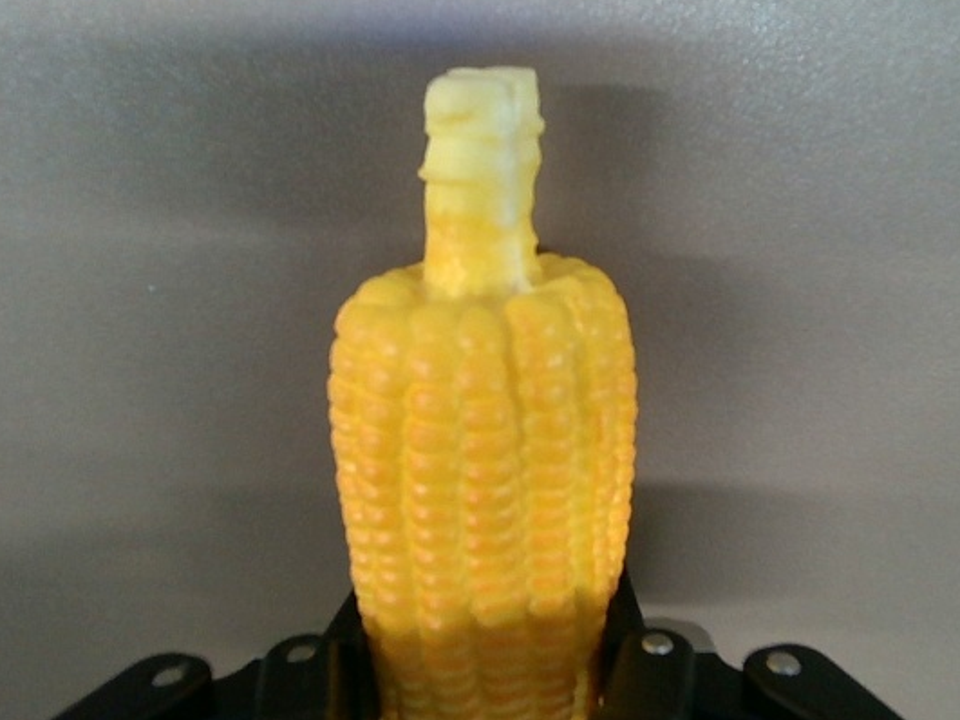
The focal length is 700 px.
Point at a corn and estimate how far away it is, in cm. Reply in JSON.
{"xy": [481, 386], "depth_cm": 9.8}
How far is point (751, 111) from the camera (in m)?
0.123
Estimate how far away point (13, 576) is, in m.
0.163
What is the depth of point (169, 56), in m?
0.123
